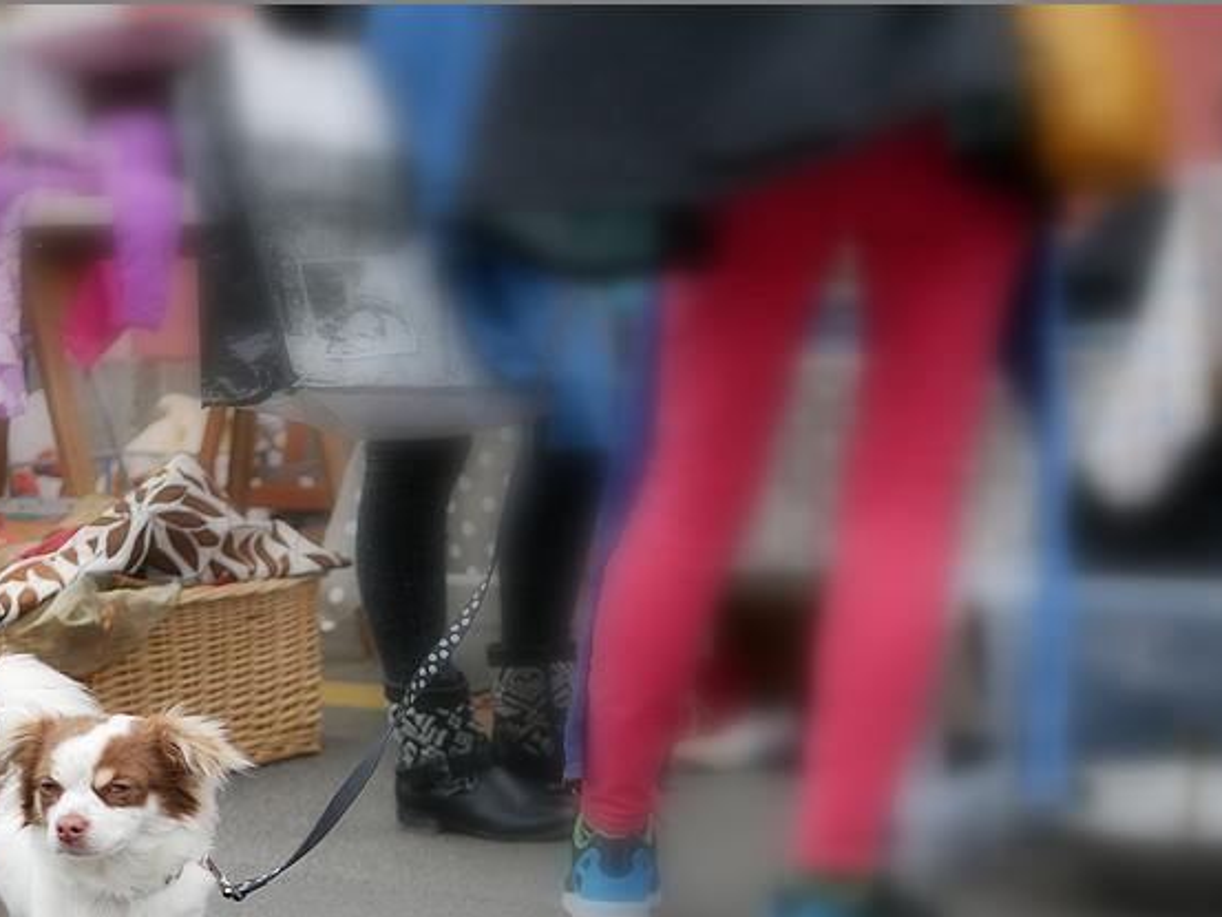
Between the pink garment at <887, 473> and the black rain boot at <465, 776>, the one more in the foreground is the pink garment.
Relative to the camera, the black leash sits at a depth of three hundred ninety-eight centimetres.
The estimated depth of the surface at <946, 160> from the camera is two hundred seventy-two centimetres.
